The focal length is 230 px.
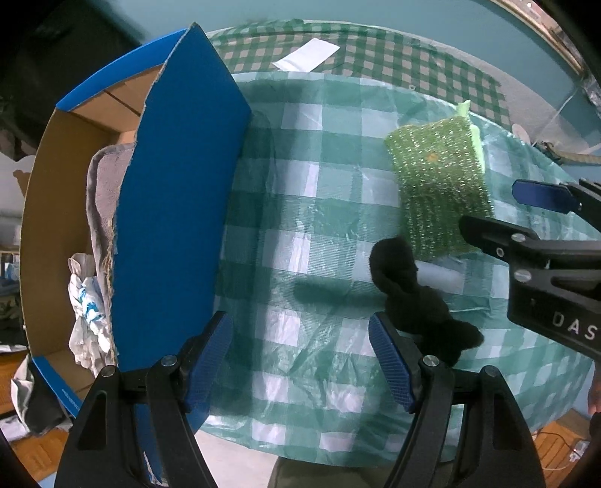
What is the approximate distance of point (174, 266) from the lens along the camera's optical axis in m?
0.12

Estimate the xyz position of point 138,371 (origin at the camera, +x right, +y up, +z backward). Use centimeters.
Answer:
(-6.3, -4.6, -6.5)

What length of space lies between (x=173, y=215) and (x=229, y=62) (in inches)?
25.69

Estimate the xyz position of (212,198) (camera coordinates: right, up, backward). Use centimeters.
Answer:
(-6.1, 3.9, -15.2)

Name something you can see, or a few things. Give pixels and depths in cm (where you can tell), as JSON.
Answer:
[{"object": "blue cardboard box", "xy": [169, 225], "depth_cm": 10.7}, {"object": "grey towel", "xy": [105, 195], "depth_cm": 13.0}, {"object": "white printed cloth", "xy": [88, 315]}]

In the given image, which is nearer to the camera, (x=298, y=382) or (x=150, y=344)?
(x=150, y=344)

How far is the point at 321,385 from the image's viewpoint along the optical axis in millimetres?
170

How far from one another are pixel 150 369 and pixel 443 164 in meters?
0.21

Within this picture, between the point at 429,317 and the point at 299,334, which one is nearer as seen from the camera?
the point at 429,317

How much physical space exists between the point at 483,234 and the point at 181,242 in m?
0.17

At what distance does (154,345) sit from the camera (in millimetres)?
100

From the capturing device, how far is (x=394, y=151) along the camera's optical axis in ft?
0.51

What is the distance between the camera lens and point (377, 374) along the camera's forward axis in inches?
6.47

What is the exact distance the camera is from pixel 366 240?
0.550 feet

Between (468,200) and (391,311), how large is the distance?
0.325 ft

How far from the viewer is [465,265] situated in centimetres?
15.6

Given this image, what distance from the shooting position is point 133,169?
72mm

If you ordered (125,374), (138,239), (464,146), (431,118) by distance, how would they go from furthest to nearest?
(431,118), (464,146), (138,239), (125,374)
